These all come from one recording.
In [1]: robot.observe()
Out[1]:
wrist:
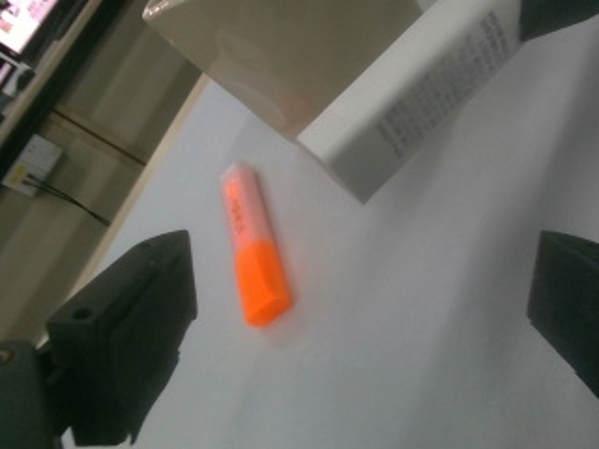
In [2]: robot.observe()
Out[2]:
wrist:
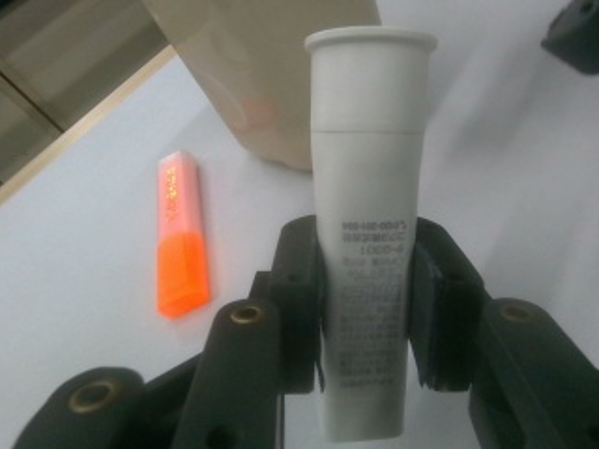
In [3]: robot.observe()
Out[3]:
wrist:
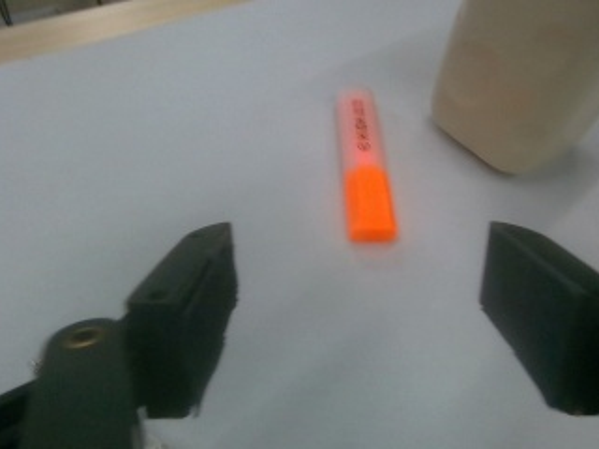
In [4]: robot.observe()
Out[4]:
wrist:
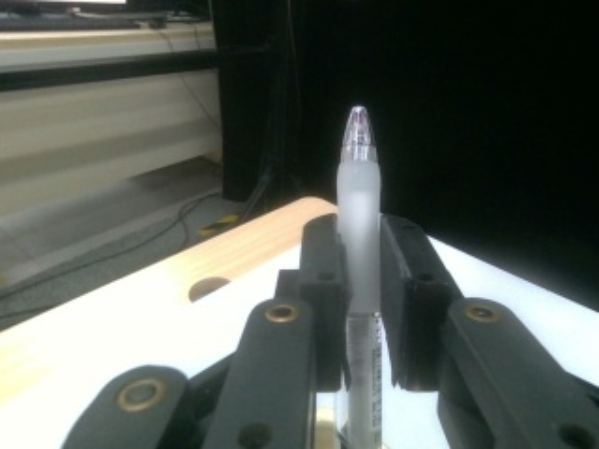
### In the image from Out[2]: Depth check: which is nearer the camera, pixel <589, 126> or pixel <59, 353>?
pixel <589, 126>

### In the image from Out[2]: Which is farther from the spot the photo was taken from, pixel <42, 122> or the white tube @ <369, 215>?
pixel <42, 122>

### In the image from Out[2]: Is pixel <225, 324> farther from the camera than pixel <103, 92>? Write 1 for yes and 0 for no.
0

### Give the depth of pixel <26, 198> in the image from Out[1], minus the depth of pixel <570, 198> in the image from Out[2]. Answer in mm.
1115

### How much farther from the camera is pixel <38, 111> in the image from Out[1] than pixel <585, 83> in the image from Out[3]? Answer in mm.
1095

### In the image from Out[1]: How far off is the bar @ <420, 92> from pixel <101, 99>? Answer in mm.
1509

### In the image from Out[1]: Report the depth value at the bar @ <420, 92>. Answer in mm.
95

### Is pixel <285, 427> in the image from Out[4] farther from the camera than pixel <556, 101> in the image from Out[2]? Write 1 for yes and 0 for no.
0

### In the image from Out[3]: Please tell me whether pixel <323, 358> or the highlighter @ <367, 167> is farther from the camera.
highlighter @ <367, 167>

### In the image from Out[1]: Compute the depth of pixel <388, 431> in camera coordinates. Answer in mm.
138

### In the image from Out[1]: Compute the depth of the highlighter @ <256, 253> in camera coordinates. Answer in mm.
212

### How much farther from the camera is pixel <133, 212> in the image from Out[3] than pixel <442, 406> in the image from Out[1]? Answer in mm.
84

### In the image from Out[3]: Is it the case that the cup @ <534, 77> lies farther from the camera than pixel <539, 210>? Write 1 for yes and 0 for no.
0

